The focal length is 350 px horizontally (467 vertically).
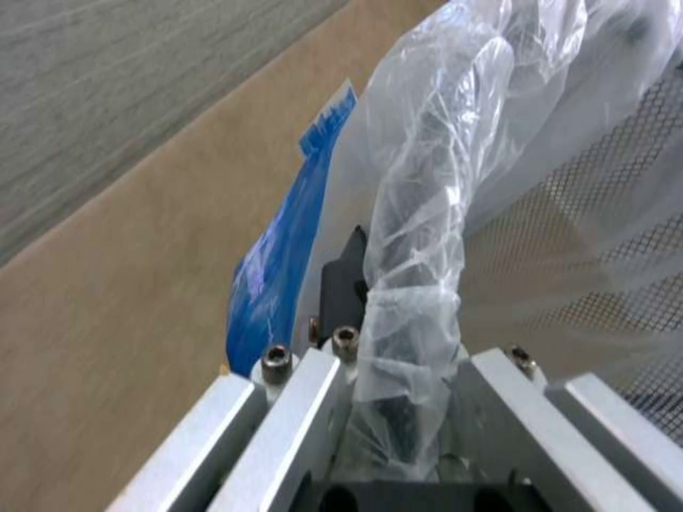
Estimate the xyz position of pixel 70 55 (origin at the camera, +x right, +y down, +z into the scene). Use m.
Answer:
(-0.459, -0.255, 0.573)

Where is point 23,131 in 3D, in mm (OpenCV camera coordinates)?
(-463, -136, 491)

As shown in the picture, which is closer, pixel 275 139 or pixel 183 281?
pixel 183 281

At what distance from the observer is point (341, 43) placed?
0.943 metres

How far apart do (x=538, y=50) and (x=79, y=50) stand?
72.9 cm

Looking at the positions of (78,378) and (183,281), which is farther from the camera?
(183,281)

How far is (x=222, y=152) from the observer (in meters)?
0.625

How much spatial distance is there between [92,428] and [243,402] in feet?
1.399

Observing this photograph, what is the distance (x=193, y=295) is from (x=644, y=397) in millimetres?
495

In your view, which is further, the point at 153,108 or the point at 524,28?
the point at 153,108

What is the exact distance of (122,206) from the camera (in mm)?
508

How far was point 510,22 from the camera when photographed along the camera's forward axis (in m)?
0.119

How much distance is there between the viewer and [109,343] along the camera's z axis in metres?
0.432

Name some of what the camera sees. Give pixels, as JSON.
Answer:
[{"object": "clear bag", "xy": [419, 214]}]

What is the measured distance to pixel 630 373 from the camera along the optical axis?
19.4 cm

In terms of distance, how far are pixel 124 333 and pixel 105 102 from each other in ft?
1.040

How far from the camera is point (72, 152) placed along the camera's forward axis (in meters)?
0.511

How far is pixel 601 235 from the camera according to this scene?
0.197m
